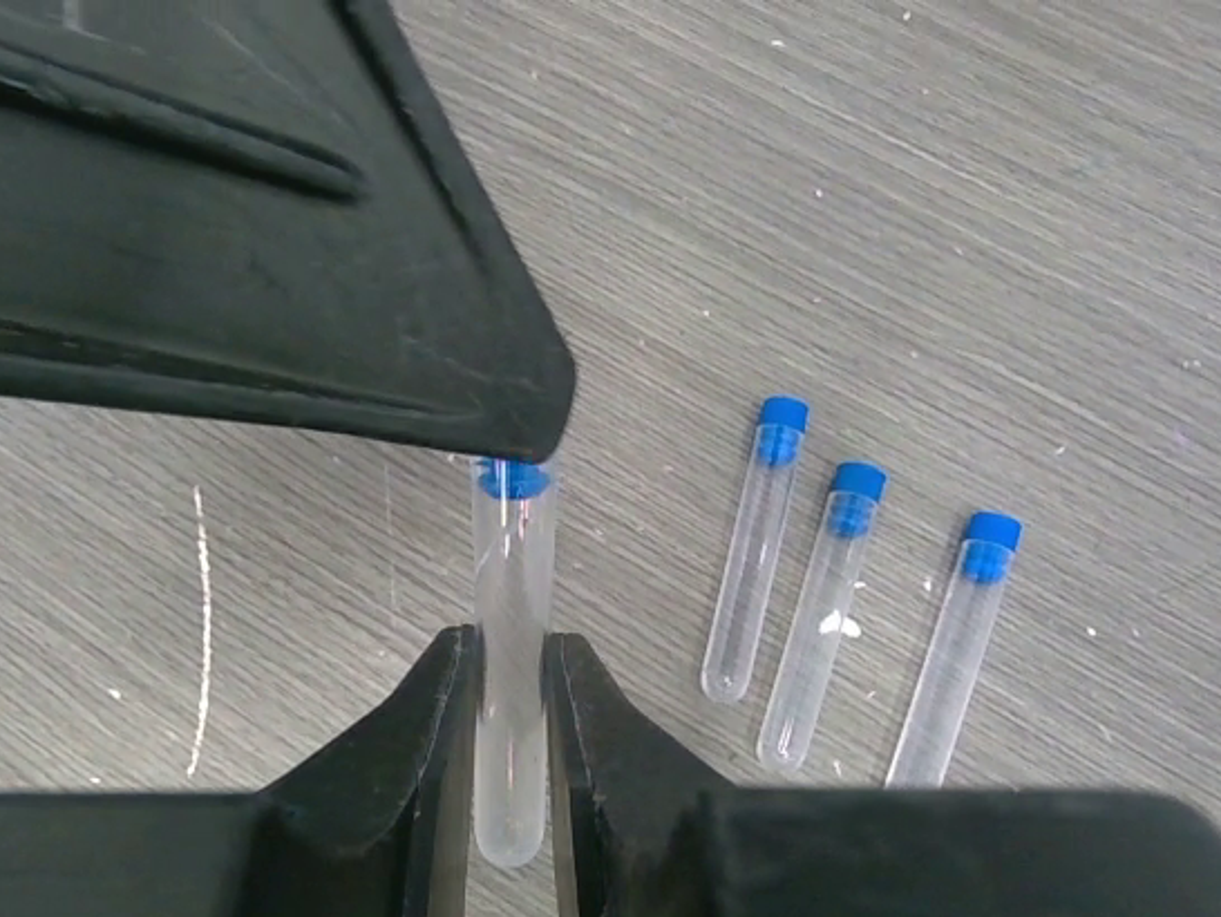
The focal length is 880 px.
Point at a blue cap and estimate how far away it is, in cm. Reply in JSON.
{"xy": [991, 535], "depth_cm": 23.0}
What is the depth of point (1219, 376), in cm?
24.8
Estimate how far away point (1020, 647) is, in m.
0.23
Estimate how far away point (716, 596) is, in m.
0.24
